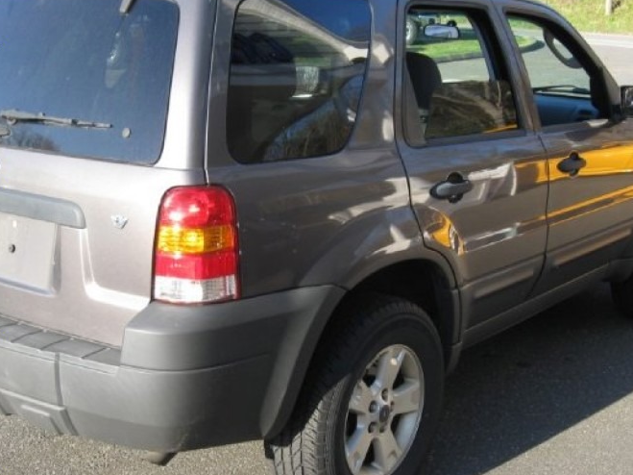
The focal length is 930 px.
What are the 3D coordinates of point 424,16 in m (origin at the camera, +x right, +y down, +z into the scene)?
(0.42, -0.86, 3.65)

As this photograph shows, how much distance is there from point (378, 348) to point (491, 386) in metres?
1.46

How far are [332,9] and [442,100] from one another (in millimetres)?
675

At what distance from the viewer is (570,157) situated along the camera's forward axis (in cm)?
424

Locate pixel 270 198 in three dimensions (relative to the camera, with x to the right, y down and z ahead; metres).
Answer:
(-0.14, -0.12, 2.83)

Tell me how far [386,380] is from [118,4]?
157 cm

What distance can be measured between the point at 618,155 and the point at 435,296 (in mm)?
1586

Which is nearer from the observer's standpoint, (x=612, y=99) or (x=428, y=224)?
(x=428, y=224)

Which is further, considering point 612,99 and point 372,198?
point 612,99

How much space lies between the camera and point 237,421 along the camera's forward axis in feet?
9.42

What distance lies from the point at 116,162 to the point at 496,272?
5.69ft

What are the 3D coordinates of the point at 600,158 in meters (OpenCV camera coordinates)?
(1.36, -0.38, 4.51)

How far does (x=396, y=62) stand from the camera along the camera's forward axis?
11.0 ft

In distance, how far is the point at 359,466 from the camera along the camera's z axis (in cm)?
326

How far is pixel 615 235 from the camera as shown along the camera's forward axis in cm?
473

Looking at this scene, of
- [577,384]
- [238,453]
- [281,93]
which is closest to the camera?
[281,93]

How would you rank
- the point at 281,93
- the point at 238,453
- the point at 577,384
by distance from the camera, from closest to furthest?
the point at 281,93 < the point at 238,453 < the point at 577,384

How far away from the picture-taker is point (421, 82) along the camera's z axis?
141 inches

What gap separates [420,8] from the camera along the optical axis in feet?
11.8

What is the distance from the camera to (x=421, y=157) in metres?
3.41

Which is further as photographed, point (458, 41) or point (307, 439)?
point (458, 41)

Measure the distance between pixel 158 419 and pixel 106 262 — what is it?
0.50 m

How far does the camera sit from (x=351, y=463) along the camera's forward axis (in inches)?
127
